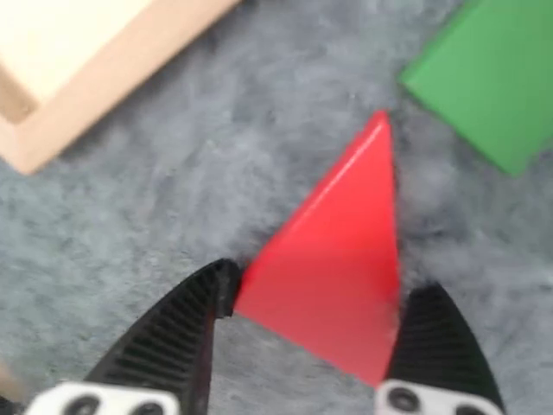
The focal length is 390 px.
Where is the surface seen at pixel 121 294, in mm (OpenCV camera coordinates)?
(-51, 27, 123)

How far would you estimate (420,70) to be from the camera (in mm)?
76

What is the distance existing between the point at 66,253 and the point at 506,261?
12.4 cm

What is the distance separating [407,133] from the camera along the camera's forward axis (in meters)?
0.090

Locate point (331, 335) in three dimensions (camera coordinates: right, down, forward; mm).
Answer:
(13, 37, 112)

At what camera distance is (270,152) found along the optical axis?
0.314ft

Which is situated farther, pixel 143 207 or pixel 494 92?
pixel 143 207

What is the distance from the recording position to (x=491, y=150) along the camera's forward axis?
0.269 feet

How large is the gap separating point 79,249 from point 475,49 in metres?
0.114

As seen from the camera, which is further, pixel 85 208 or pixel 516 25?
pixel 85 208

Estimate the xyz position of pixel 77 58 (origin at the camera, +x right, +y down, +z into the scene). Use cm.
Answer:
(-4.5, -3.3, 8.5)

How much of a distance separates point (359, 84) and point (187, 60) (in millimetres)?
38

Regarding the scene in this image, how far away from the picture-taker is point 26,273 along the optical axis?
0.123 metres

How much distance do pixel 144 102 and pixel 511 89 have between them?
7.9cm

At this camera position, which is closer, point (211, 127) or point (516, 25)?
point (516, 25)

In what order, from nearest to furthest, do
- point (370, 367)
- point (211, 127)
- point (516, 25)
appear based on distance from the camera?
point (516, 25) → point (211, 127) → point (370, 367)

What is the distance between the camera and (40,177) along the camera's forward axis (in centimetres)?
10.5

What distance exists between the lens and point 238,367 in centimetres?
13.2

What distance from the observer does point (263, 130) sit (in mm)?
93

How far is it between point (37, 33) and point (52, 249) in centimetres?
6.2

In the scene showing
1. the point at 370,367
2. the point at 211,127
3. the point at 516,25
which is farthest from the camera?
the point at 370,367

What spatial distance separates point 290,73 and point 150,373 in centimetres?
7.0

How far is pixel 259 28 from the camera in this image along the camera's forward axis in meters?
0.083
